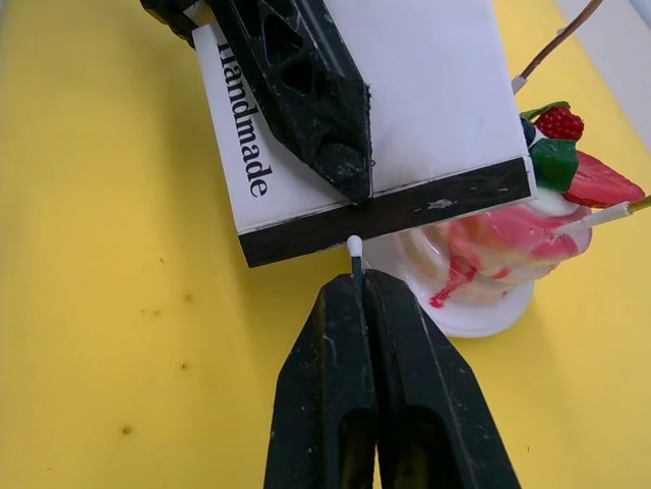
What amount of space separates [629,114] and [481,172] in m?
0.46

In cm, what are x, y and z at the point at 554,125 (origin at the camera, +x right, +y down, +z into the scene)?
(9.8, -4.9, 16.7)

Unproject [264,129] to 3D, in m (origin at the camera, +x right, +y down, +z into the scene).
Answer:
(-0.018, -0.033, 0.119)

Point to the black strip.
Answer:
[397, 213]

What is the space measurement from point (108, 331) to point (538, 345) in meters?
0.23

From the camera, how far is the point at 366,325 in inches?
3.16

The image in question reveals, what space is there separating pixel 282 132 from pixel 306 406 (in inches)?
3.03

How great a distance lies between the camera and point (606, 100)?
0.42 meters

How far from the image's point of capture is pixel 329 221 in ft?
0.37

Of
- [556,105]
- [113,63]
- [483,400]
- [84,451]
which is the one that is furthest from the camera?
[113,63]

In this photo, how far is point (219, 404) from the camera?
153 mm

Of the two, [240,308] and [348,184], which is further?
[240,308]

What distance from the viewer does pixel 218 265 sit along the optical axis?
0.18 meters

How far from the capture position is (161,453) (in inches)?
5.49

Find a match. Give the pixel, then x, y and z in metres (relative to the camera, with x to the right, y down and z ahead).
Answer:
[355, 256], at (0.008, 0.004, 0.108)

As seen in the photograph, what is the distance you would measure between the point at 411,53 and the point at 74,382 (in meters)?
0.16

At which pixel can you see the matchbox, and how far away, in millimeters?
(437, 112), 108 millimeters

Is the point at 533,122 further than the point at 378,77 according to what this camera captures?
Yes

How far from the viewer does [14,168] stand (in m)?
0.17

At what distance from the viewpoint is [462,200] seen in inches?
4.22
